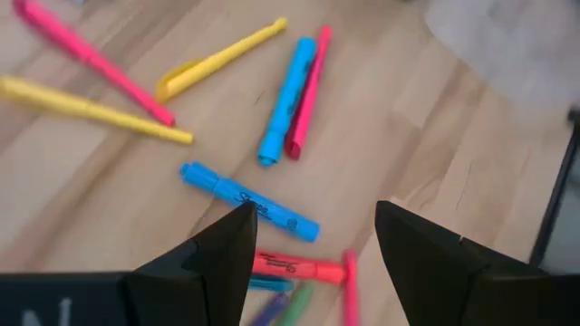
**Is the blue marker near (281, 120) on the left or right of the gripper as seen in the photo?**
Left, no doubt.

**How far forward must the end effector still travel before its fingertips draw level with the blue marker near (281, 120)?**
About 148 millimeters.

